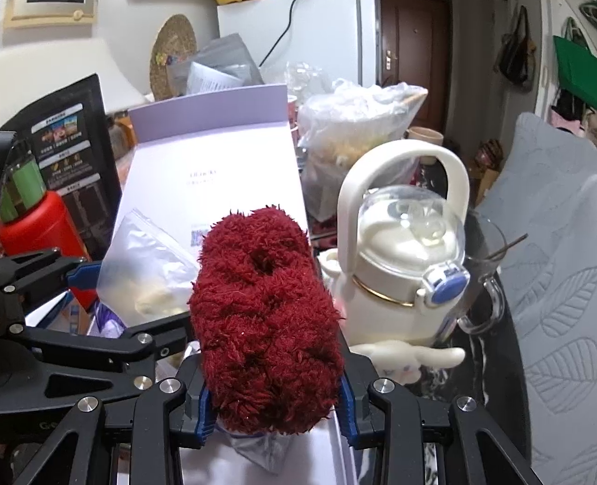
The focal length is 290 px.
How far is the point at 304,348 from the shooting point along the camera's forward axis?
0.071 m

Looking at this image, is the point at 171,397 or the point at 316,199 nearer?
the point at 171,397

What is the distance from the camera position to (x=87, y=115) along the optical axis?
0.872 feet

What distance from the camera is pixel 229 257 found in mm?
95

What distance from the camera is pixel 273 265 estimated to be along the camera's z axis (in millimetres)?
95

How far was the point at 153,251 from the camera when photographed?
0.500 feet

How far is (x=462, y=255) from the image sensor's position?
0.150 meters

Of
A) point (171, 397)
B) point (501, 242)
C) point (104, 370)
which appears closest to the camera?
point (171, 397)

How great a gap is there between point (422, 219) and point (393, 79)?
3.720 meters

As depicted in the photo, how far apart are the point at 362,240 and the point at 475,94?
321.7cm

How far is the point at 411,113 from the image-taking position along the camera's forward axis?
334 millimetres

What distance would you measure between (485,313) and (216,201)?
1.138 ft

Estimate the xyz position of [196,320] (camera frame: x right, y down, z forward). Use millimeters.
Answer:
(-31, 23, 79)

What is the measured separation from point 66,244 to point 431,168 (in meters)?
0.702

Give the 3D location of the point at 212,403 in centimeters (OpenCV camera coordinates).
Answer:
(-2.5, 4.7, 7.1)

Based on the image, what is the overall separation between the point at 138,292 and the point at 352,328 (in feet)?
0.441

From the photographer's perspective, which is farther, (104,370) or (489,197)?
(489,197)

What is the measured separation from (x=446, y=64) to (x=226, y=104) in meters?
3.689

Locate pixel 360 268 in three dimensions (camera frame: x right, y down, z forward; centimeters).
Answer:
(3.7, 1.5, 16.5)

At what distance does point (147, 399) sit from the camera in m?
0.064

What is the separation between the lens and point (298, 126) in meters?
0.368

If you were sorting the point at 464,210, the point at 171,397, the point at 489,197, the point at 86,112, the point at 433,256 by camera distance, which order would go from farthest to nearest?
the point at 489,197 > the point at 86,112 > the point at 464,210 > the point at 433,256 > the point at 171,397
